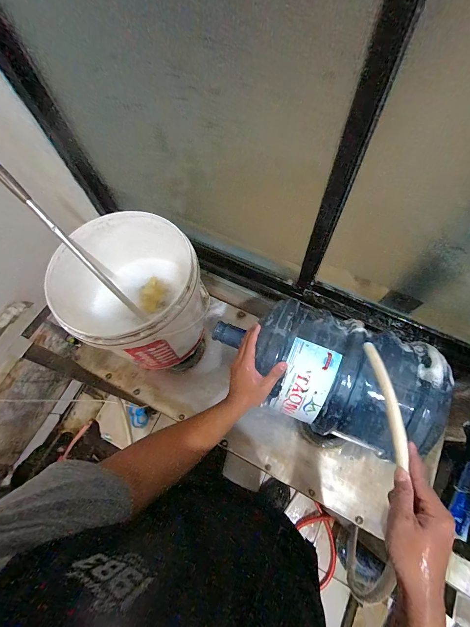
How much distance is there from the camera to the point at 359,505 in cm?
66.0

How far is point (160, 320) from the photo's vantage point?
0.56 m

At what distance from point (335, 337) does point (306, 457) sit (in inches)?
13.14

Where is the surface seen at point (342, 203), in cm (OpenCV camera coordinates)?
(20.1, -20.3, 53.9)

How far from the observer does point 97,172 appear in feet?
2.73

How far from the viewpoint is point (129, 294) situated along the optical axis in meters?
0.78

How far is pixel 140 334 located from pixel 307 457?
1.641 ft

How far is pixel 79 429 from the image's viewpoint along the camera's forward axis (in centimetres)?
142.3

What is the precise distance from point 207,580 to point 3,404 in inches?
38.98

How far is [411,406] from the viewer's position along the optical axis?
51.4 centimetres

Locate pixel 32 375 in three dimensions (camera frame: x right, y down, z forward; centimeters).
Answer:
(-82.7, 25.8, 118.8)

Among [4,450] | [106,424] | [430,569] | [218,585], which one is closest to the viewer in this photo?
[430,569]

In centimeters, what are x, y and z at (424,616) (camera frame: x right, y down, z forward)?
(19.8, 31.7, 29.2)

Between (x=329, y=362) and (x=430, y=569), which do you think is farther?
(x=329, y=362)

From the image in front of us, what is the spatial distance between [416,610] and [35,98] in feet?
3.62

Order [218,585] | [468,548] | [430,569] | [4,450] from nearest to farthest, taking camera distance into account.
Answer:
1. [430,569]
2. [468,548]
3. [218,585]
4. [4,450]

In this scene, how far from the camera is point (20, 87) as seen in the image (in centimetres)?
66.6

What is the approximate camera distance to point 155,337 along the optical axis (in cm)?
57.9

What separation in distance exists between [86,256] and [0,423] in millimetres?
909

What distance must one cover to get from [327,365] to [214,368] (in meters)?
0.37

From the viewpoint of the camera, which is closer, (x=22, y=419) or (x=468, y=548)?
(x=468, y=548)

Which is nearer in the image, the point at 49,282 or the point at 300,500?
the point at 49,282

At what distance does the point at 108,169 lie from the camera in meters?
0.81
